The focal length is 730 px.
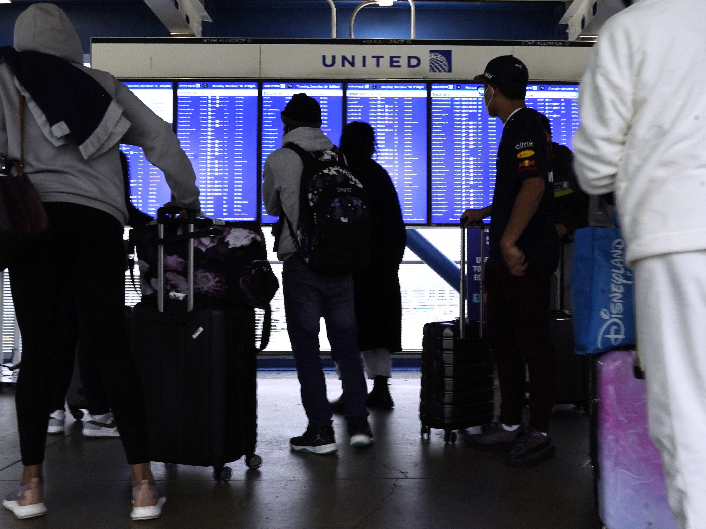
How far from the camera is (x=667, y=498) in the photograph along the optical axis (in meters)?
1.46

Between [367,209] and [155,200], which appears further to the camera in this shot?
[155,200]

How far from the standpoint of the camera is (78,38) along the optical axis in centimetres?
223

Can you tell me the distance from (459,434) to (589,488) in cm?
106

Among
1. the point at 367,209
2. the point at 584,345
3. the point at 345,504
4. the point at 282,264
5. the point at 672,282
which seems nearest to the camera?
the point at 672,282

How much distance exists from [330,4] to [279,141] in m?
1.61

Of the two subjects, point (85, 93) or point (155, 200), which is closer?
point (85, 93)

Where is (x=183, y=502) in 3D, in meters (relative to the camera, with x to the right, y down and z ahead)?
(-0.55, 0.77, 2.35)

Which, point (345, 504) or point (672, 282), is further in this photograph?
point (345, 504)

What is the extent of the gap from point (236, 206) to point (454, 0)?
3234 millimetres

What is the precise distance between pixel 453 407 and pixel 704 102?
2123 mm

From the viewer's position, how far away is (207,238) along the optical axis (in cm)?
265

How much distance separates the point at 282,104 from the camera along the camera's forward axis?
5.68 meters

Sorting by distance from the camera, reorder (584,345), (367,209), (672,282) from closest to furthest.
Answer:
(672,282) < (584,345) < (367,209)

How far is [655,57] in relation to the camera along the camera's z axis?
149 cm

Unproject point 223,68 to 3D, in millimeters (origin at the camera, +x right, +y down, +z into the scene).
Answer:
(-1013, -1541, 5678)

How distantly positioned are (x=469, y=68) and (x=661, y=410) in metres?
4.67

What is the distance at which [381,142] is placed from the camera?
18.9 ft

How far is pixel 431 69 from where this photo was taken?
5722 millimetres

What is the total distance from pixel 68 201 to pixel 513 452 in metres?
1.90

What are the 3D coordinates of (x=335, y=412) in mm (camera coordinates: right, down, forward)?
(-104, 864, 4241)

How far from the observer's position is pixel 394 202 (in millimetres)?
4104

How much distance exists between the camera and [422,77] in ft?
18.7
